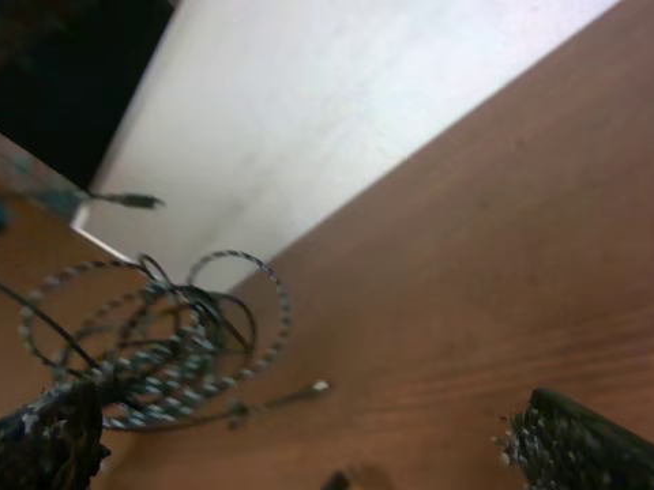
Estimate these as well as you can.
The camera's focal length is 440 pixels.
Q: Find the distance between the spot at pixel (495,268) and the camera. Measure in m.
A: 0.361
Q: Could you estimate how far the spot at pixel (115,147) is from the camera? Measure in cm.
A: 82.8
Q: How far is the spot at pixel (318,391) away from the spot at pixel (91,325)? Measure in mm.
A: 719
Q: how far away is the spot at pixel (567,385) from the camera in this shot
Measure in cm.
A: 25.3
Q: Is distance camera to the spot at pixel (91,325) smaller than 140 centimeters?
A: yes
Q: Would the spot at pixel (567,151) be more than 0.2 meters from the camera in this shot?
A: yes
